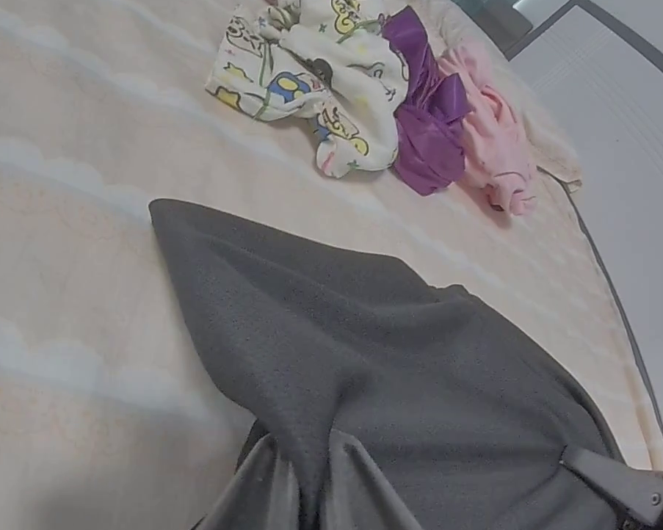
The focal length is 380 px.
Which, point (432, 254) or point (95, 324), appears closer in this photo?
point (95, 324)

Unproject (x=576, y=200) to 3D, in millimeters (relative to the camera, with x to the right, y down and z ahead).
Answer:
(606, -153, 845)

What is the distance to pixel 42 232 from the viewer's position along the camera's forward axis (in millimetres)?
122

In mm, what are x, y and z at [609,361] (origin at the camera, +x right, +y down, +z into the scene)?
(455, 162, 542)

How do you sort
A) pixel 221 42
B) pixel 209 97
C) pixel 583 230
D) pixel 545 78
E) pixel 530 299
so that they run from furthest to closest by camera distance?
pixel 545 78 → pixel 583 230 → pixel 530 299 → pixel 221 42 → pixel 209 97

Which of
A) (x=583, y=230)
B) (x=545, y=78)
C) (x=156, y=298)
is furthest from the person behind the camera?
(x=545, y=78)

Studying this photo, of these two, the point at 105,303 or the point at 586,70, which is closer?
the point at 105,303

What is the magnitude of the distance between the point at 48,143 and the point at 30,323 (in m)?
0.083

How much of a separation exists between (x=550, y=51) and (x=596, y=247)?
28.30 inches

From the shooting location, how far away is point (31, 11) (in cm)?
15.3

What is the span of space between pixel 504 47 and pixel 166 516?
156.9cm

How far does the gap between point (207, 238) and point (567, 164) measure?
3.154 feet

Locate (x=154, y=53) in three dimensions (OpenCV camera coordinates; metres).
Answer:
(-0.110, -0.133, 0.204)

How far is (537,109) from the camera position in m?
0.761

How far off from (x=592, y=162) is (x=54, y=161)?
1068 mm

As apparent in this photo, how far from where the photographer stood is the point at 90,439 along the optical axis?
104mm

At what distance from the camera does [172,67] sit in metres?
0.208

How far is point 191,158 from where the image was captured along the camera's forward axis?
0.187 metres

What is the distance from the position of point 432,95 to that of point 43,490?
388 mm

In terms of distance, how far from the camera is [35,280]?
0.113 meters

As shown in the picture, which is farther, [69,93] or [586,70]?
[586,70]

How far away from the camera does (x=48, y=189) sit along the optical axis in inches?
5.11

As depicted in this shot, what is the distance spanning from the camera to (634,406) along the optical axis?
0.543 meters
